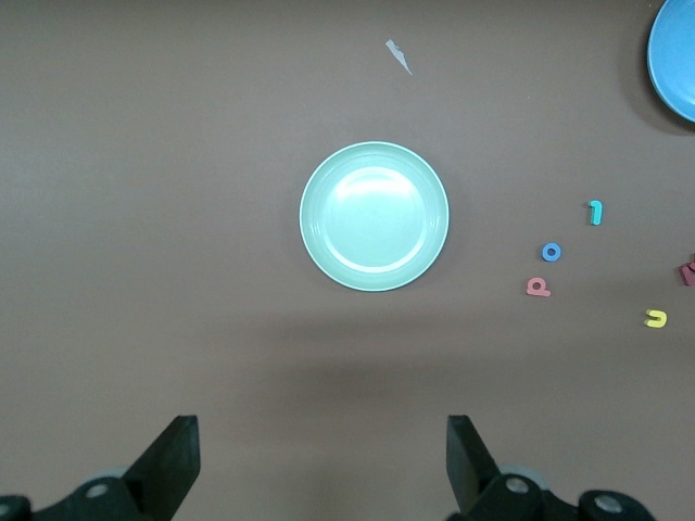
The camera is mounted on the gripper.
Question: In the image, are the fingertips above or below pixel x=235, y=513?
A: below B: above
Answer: B

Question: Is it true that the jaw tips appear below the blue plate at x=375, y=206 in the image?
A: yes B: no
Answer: A

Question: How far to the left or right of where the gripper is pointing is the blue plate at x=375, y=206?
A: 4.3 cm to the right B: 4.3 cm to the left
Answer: A

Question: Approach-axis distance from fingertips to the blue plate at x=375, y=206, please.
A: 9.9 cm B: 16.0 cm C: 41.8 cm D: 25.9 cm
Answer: C

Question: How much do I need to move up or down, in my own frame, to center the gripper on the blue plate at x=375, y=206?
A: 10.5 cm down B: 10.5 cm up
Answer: B

